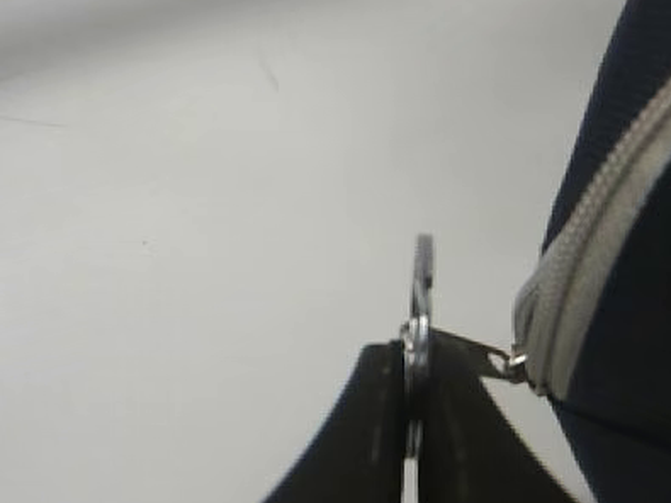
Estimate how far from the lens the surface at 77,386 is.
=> Around 28.4 centimetres.
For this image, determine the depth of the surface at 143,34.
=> Around 41.8 centimetres.
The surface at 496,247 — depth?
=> Around 29.0 centimetres.
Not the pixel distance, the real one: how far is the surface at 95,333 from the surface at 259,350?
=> Around 5.9 centimetres.
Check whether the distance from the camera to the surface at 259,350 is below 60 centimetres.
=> Yes.
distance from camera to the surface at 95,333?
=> Around 29.7 centimetres.
